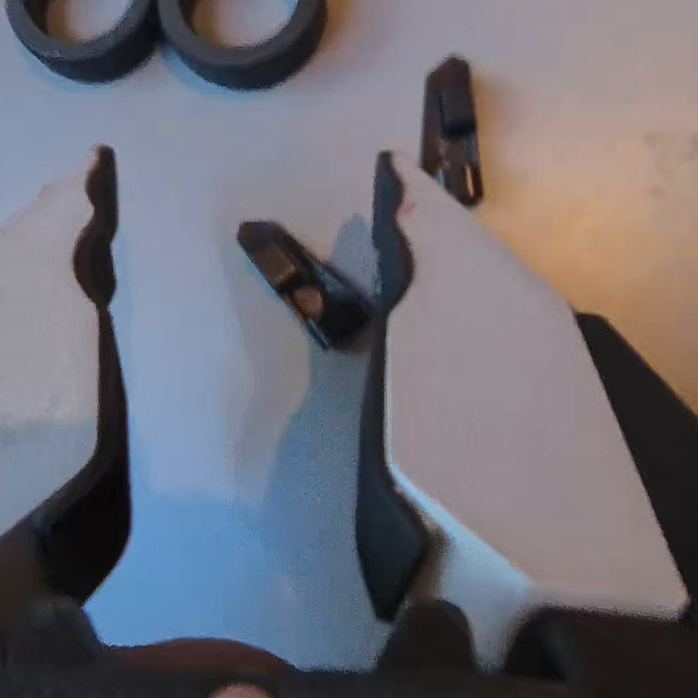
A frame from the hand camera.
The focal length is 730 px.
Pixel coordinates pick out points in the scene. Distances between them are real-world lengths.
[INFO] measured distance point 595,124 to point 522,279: 4 inches
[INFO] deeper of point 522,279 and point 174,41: point 174,41
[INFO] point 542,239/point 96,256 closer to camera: point 96,256
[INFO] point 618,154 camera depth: 7 inches
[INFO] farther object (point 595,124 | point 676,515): point 595,124
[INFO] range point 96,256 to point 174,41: 4 inches
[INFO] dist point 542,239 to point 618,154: 1 inch
